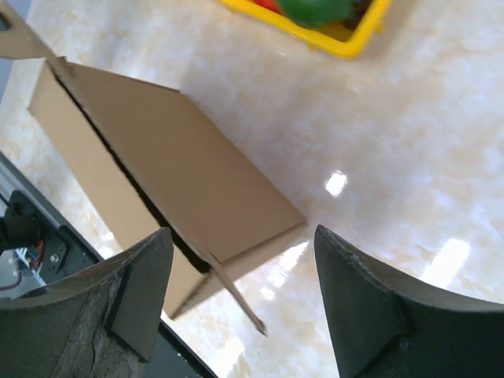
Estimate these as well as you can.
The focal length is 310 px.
- If the image were mirrored left to right before planning, on which side, right or left, would the box located at (150, 159) appear?
= right
- Should a hand pushing the green fruit located at (309, 13) toward the gripper rest on its right side, camera's view?
= yes
